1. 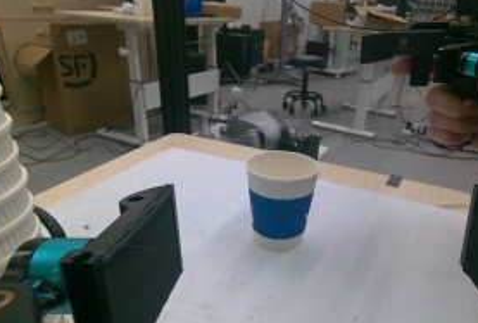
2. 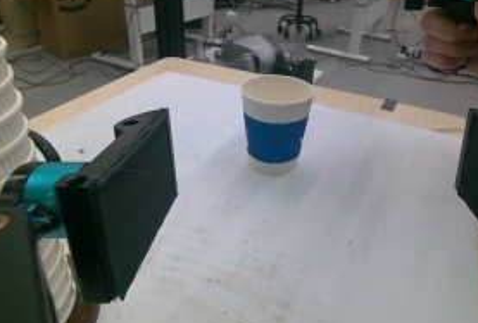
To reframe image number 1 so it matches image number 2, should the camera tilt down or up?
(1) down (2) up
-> 1
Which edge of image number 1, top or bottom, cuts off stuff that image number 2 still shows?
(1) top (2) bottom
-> 2
